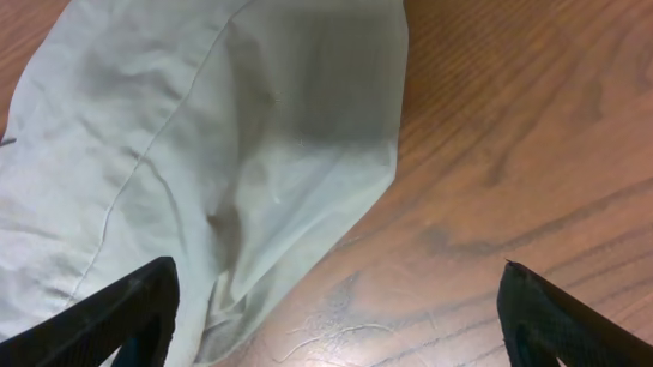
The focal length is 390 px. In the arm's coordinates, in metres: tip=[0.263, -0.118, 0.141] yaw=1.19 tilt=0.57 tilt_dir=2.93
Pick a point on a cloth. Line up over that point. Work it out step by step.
Cloth: at (197, 151)
Spot straight below the gripper: (365, 237)
Error right in the image ≈ -0.111 m
Error up in the image ≈ 0.055 m
Image right, in the arm's axes = (cos(yaw), sin(yaw)) = (cos(1.19), sin(1.19)) = (0.372, 0.928)
Image up, in the arm's axes = (-sin(yaw), cos(yaw)) = (-0.928, 0.372)
Move = error right · image right + error up · image up = -0.111 · (0.372, 0.928) + 0.055 · (-0.928, 0.372) = (-0.092, -0.083) m
Target = tip + move = (0.263, -0.118) + (-0.092, -0.083) = (0.171, -0.201) m
Distance to move = √((-0.092)² + (-0.083)²) = 0.124 m
Lined up before the move (within 0.02 m)? 0.124 ≥ 0.02, so no
